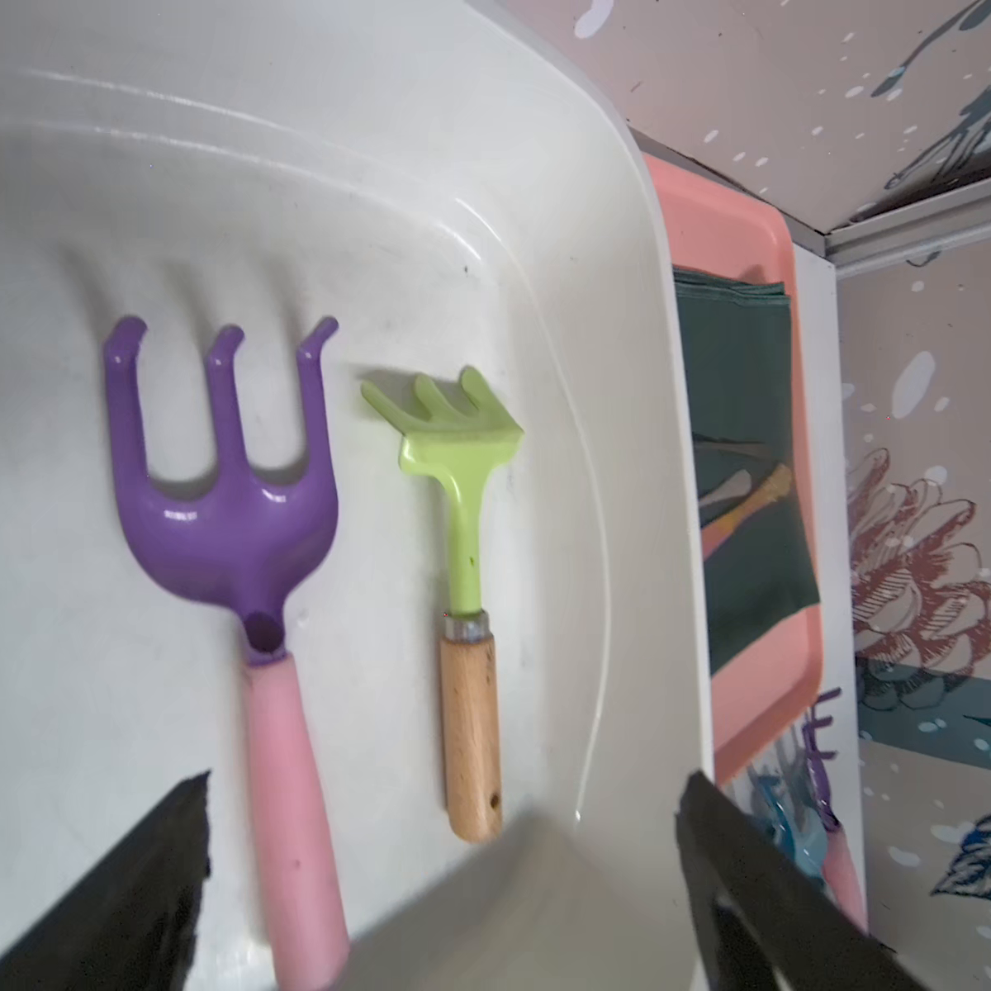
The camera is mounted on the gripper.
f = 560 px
which direction does the pink handle located at (x=302, y=906) need to go to line up with the gripper, right or left as seen in the picture? Answer: Right.
Which is it in the photo: is the pink handle located at (x=302, y=906) to the left or to the right of the wooden handle located at (x=473, y=772)? Answer: Left.
